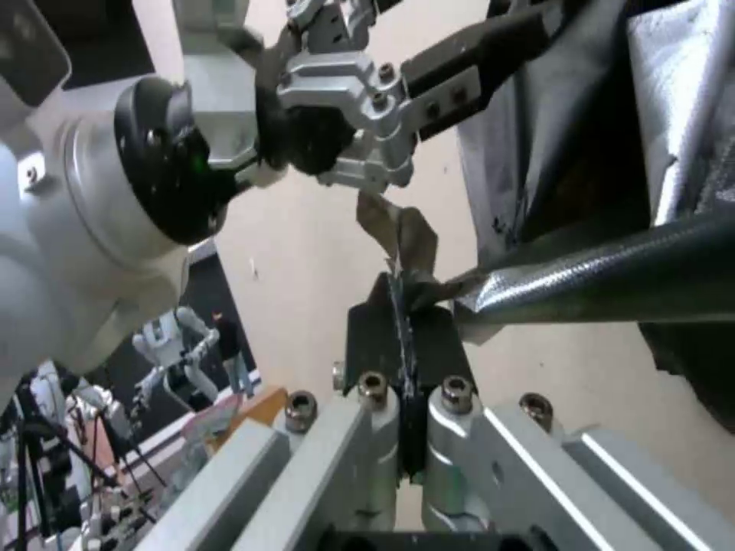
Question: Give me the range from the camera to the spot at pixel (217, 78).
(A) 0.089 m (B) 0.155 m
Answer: (B) 0.155 m

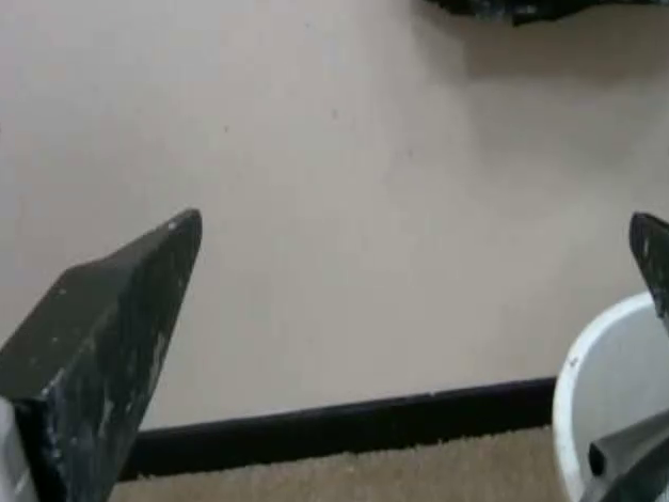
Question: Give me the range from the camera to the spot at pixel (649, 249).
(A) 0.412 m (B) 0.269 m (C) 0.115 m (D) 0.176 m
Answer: (C) 0.115 m

